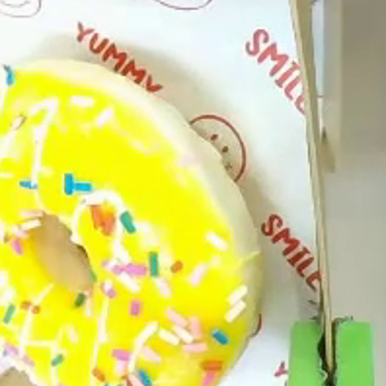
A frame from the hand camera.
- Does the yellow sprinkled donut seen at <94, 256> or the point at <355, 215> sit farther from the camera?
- The point at <355, 215> sits farther back.
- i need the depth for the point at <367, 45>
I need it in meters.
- The camera is 0.328 m from the point at <367, 45>.
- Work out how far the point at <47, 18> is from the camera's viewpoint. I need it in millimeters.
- About 149 mm.
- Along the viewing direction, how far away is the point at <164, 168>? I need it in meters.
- Around 0.142 m.
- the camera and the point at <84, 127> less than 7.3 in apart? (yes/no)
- Yes.
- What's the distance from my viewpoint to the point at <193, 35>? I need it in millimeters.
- Somewhere near 140 mm.
